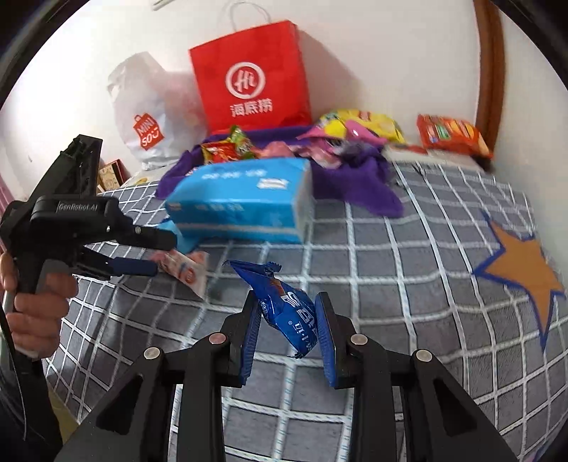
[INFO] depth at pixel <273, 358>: 0.136 metres
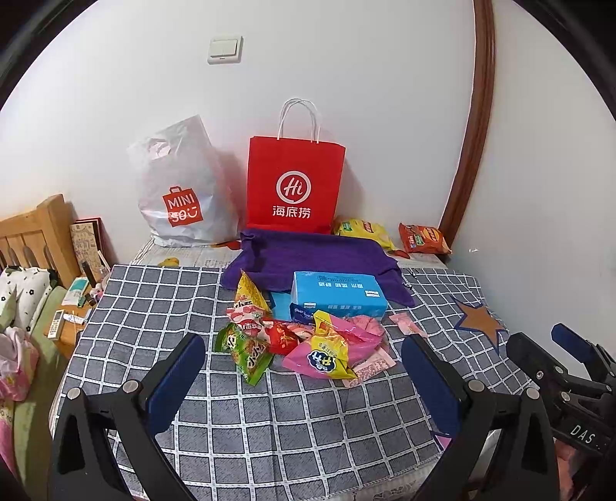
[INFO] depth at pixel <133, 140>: 0.487 metres
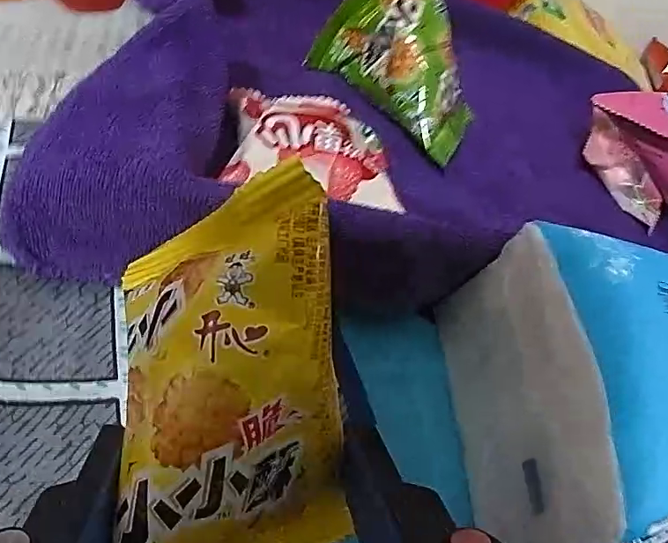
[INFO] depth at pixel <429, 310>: 0.181 metres
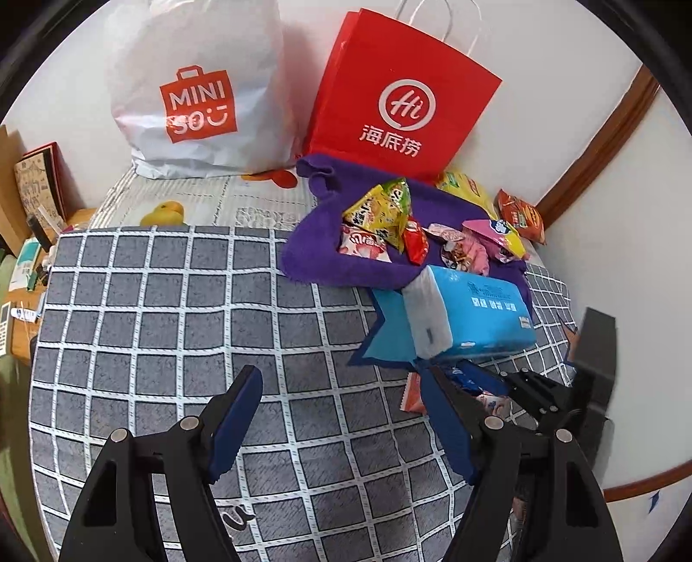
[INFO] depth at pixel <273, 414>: 0.186 metres
